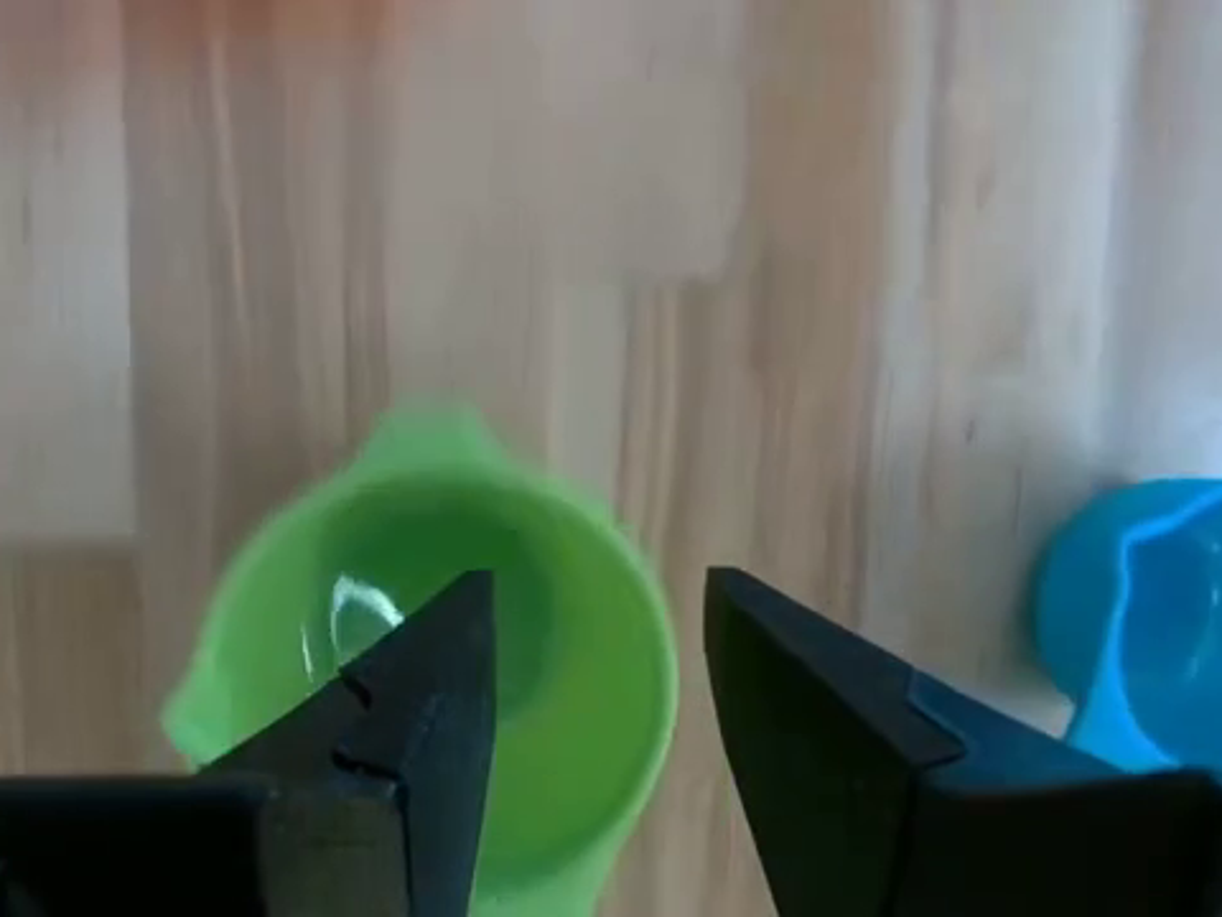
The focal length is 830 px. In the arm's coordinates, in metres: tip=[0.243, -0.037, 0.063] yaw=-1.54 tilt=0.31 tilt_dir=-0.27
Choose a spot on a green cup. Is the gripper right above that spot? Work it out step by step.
Green cup: at (563, 645)
Going straight down, the gripper lands at: (575, 557)
Gap right in the picture: about 0.000 m
Gap up in the picture: about -0.023 m
Picture right, in the arm's axes = (cos(yaw), sin(yaw)) = (cos(-1.54), sin(-1.54)) = (0.031, -1.000)
Picture up, in the arm's axes = (-sin(yaw), cos(yaw)) = (1.000, 0.031)
Move = gap right * picture right + gap up * picture up = 0.000 * (0.031, -1.000) + (-0.023) * (1.000, 0.031) = (-0.023, -0.001) m
Target = tip + move = (0.243, -0.037) + (-0.023, -0.001) = (0.220, -0.038) m
Distance to move = sqrt((-0.023)^2 + (-0.001)^2) = 0.023 m
Lined up (within 0.02 m)? 0.023 >= 0.02, so no
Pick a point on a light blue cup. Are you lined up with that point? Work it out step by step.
Light blue cup: at (1182, 599)
Going straight down, the gripper lands at: (575, 557)
Gap right in the picture: about 0.146 m
Gap up in the picture: about -0.019 m
Picture right, in the arm's axes = (cos(yaw), sin(yaw)) = (cos(-1.54), sin(-1.54)) = (0.031, -1.000)
Picture up, in the arm's axes = (-sin(yaw), cos(yaw)) = (1.000, 0.031)
Move = gap right * picture right + gap up * picture up = 0.146 * (0.031, -1.000) + (-0.019) * (1.000, 0.031) = (-0.014, -0.147) m
Target = tip + move = (0.243, -0.037) + (-0.014, -0.147) = (0.229, -0.184) m
Distance to move = sqrt((-0.014)^2 + (-0.147)^2) = 0.148 m
Lined up (within 0.02 m)? 0.148 >= 0.02, so no
